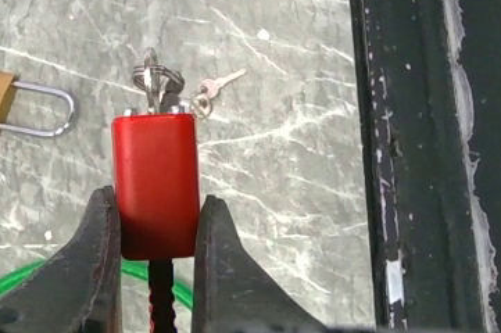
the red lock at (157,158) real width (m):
0.02
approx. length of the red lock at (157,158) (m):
0.03
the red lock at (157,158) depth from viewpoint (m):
0.12
